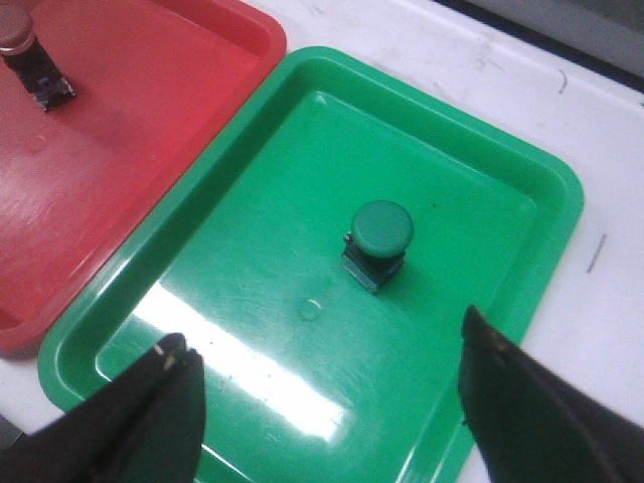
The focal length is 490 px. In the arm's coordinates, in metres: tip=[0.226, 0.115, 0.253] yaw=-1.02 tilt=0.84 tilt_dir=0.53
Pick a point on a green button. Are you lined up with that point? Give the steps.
Green button: at (379, 243)
Spot straight below the gripper: (324, 442)
Gap right in the picture ~ 0.035 m
Gap up in the picture ~ 0.102 m
Picture right, in the arm's axes = (cos(yaw), sin(yaw)) = (cos(-1.02), sin(-1.02)) = (0.523, -0.852)
Picture up, in the arm's axes = (-sin(yaw), cos(yaw)) = (0.852, 0.523)
Move = gap right * picture right + gap up * picture up = 0.035 * (0.523, -0.852) + 0.102 * (0.852, 0.523) = (0.105, 0.024) m
Goal = tip + move = (0.226, 0.115) + (0.105, 0.024) = (0.331, 0.139) m
Distance to move = sqrt(0.105**2 + 0.024**2) = 0.108 m
Lined up (within 0.02 m)? 0.108 >= 0.02, so no
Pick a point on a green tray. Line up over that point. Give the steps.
Green tray: at (253, 333)
Spot straight below the gripper: (324, 442)
Gap right in the picture ~ -0.049 m
Gap up in the picture ~ 0.070 m
Picture right, in the arm's axes = (cos(yaw), sin(yaw)) = (cos(-1.02), sin(-1.02)) = (0.523, -0.852)
Picture up, in the arm's axes = (-sin(yaw), cos(yaw)) = (0.852, 0.523)
Move = gap right * picture right + gap up * picture up = -0.049 * (0.523, -0.852) + 0.070 * (0.852, 0.523) = (0.034, 0.078) m
Goal = tip + move = (0.226, 0.115) + (0.034, 0.078) = (0.260, 0.193) m
Distance to move = sqrt(0.034**2 + 0.078**2) = 0.085 m
Lined up before moving (within 0.02 m)? 0.085 >= 0.02, so no
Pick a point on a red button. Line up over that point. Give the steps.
Red button: at (29, 60)
Spot straight below the gripper: (324, 442)
Gap right in the picture ~ -0.214 m
Gap up in the picture ~ 0.259 m
Picture right, in the arm's axes = (cos(yaw), sin(yaw)) = (cos(-1.02), sin(-1.02)) = (0.523, -0.852)
Picture up, in the arm's axes = (-sin(yaw), cos(yaw)) = (0.852, 0.523)
Move = gap right * picture right + gap up * picture up = -0.214 * (0.523, -0.852) + 0.259 * (0.852, 0.523) = (0.109, 0.318) m
Goal = tip + move = (0.226, 0.115) + (0.109, 0.318) = (0.335, 0.433) m
Distance to move = sqrt(0.109**2 + 0.318**2) = 0.336 m
Lined up before moving (within 0.02 m)? 0.336 >= 0.02, so no
